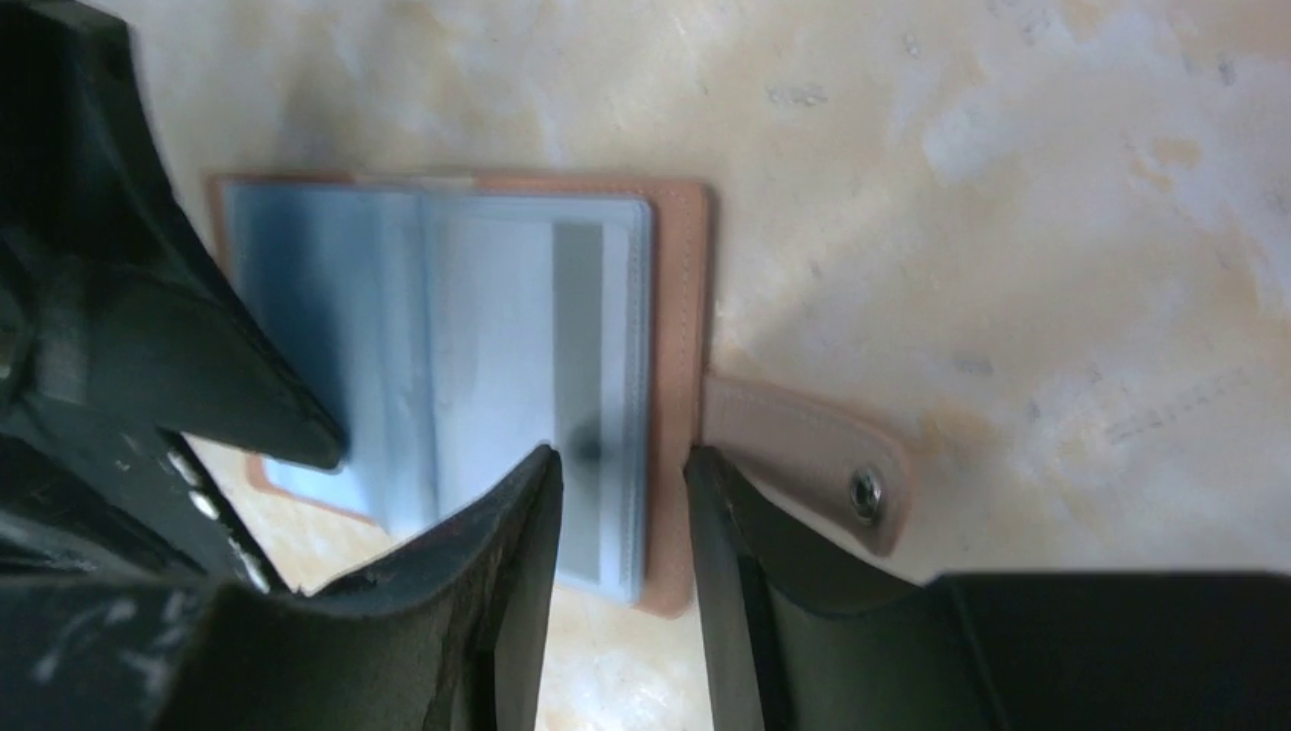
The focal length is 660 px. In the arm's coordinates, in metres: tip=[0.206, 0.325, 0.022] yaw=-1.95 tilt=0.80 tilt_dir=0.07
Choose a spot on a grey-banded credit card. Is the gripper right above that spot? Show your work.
Grey-banded credit card: at (591, 379)
Going straight down, the gripper lands at: (640, 453)
Offset right in the image ≈ -0.012 m
Offset up in the image ≈ 0.017 m
Image right, in the arm's axes = (cos(yaw), sin(yaw)) = (cos(-1.95), sin(-1.95)) = (-0.370, -0.929)
Image up, in the arm's axes = (-sin(yaw), cos(yaw)) = (0.929, -0.370)
Move = offset right * image right + offset up * image up = -0.012 * (-0.370, -0.929) + 0.017 * (0.929, -0.370) = (0.020, 0.005) m
Target = tip + move = (0.206, 0.325) + (0.020, 0.005) = (0.226, 0.330) m
Length of the move = sqrt(0.020^2 + 0.005^2) = 0.021 m
Lined up (within 0.02 m)? 0.021 >= 0.02, so no
